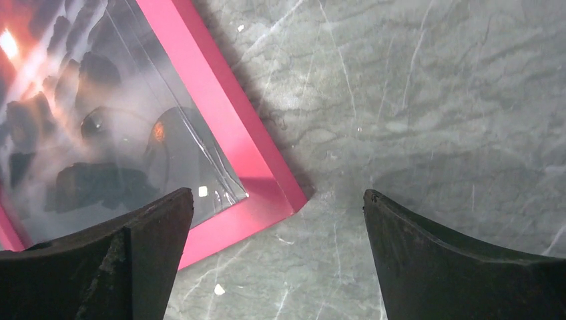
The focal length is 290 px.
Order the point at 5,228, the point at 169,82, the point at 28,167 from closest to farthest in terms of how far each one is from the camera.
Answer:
the point at 169,82
the point at 28,167
the point at 5,228

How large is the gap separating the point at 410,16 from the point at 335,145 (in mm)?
70

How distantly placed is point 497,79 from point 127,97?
21.4 cm

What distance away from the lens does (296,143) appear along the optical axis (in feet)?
0.542

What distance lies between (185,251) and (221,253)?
2.6 cm

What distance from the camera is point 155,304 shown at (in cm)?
10.7

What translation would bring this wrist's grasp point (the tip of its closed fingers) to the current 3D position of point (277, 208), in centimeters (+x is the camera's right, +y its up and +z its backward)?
(0.0, -0.8, -0.7)

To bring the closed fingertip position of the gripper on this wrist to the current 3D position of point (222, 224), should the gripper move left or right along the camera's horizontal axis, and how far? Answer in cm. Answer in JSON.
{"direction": "left", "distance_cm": 3.4}

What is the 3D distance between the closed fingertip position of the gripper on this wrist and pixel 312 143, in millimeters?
35

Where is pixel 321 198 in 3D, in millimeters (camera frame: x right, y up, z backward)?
(19, -23, -166)

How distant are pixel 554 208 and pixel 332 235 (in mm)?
102

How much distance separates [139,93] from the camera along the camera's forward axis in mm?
193

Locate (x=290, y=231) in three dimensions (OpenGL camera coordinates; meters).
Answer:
(0.001, -0.045, -0.180)

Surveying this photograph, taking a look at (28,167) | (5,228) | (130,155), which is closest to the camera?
(130,155)

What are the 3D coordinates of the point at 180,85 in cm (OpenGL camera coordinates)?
(-6.6, 4.5, -17.8)

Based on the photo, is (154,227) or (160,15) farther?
(160,15)

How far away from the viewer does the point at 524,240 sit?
5.13 inches

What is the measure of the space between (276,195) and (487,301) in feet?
0.354

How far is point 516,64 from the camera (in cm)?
11.8

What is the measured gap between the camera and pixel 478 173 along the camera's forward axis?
0.433ft

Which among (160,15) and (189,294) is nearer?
(160,15)

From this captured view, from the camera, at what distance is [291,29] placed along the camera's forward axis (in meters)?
0.152

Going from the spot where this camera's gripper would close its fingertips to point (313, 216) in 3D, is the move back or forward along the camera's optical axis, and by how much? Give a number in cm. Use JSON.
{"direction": "forward", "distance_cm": 2.1}

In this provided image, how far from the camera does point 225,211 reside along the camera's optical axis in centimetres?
17.3

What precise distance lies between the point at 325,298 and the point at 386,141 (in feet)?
0.345

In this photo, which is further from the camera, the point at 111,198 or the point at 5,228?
the point at 5,228

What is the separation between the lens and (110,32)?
0.632 ft
